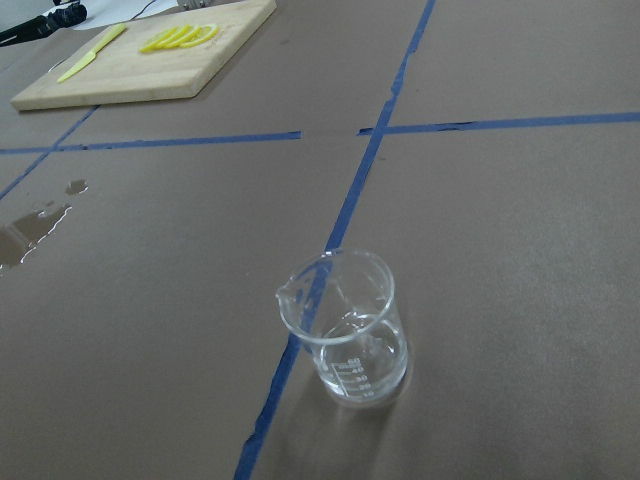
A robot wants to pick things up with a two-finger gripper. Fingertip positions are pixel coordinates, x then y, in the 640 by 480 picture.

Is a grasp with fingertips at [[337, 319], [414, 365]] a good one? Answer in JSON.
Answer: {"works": true}

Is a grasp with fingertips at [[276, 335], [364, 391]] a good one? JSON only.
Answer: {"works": false, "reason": "blocked"}

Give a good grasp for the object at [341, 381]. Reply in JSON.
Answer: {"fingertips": [[359, 315], [404, 348]]}

